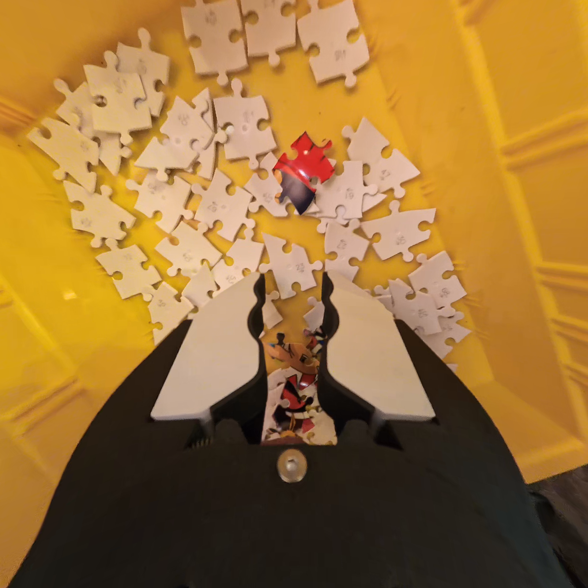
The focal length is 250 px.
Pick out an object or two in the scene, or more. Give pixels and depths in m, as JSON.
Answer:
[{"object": "yellow bin", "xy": [477, 222], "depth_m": 0.112}]

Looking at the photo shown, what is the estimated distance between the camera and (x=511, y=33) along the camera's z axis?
0.069 m

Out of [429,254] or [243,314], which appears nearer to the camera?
[243,314]

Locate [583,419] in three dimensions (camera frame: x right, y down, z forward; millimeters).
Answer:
(129, 56, 109)

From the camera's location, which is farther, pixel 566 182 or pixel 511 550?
pixel 566 182

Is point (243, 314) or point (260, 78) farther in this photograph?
point (260, 78)

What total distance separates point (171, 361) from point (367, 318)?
0.224 feet

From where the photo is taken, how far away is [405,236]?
13.8 cm

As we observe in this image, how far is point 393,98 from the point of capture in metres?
0.120

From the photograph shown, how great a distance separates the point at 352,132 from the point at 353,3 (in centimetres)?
5.2

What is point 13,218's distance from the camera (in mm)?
115

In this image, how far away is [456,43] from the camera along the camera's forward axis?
0.270 feet

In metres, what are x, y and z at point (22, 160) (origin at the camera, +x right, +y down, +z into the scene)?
(-0.144, -0.071, 0.131)

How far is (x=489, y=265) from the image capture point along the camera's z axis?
0.118m

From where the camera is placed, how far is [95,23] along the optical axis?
0.109 m

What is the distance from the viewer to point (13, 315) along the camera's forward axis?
0.101 meters

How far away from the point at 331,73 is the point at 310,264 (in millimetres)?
94

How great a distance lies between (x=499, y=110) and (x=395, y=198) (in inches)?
2.22
